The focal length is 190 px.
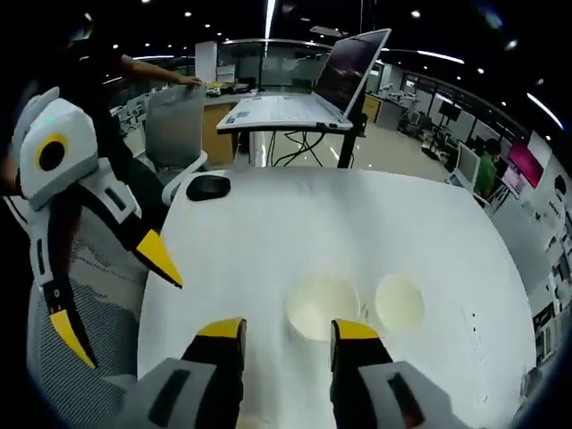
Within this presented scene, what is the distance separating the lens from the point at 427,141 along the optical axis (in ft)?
10.290

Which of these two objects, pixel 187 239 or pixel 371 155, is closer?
pixel 187 239

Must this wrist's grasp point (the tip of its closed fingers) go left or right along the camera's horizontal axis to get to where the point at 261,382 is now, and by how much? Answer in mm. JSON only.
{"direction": "left", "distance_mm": 41}

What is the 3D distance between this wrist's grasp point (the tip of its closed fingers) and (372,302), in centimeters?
9.9

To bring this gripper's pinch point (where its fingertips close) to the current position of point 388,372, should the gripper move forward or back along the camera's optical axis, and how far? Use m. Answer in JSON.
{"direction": "back", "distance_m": 0.081}

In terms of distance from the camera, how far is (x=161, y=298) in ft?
0.723

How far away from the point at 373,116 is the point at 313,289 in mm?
4726

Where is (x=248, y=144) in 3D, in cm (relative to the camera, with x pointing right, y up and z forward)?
(-45.8, 100.5, 203.5)

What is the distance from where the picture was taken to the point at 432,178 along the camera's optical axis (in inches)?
82.79

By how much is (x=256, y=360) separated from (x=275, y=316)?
65mm

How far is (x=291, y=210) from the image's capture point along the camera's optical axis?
1.196ft

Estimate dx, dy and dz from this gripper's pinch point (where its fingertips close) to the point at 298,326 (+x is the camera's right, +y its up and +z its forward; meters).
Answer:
(0.000, -0.032, 0.025)

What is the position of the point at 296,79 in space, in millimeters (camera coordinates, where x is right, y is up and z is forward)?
(263, 4101, 3917)

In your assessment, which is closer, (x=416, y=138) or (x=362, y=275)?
(x=362, y=275)

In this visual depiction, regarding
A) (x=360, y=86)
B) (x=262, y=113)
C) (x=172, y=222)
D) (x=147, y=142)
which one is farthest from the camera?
(x=147, y=142)

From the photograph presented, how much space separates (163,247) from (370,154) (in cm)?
266.2

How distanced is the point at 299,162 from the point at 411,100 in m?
4.002

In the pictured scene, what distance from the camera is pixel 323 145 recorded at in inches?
91.16

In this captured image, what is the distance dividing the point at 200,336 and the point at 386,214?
16.54 inches

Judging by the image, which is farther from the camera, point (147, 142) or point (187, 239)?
point (147, 142)

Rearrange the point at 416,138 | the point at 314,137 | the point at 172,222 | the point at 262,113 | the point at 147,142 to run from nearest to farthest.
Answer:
1. the point at 172,222
2. the point at 262,113
3. the point at 147,142
4. the point at 314,137
5. the point at 416,138

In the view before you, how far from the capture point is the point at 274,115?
1.113 feet

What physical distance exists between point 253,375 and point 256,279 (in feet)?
0.451

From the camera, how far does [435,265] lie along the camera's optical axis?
299 mm

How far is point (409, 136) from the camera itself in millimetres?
3592

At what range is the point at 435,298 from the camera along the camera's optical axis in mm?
249

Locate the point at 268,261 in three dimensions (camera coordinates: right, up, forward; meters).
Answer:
(-0.028, -0.050, 0.284)
